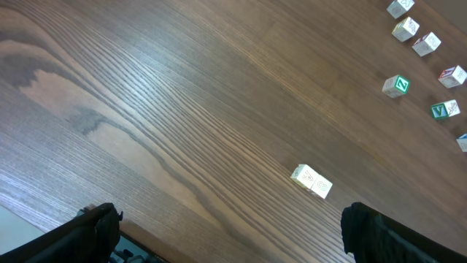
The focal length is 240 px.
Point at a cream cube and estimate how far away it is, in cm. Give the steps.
Pixel: (404, 31)
Edge pixels: (399, 23), (412, 36)
Span in pixels = sqrt((412 - 399)^2 + (36 - 23)^2) = 18 px
Actual span: about 3.8 cm
Distance from the camera = focal length * actual span / span in pixels = 240 * 3.8 / 18 = 50.7 cm
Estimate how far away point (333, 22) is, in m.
0.484
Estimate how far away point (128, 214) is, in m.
0.364
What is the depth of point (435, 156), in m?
0.484
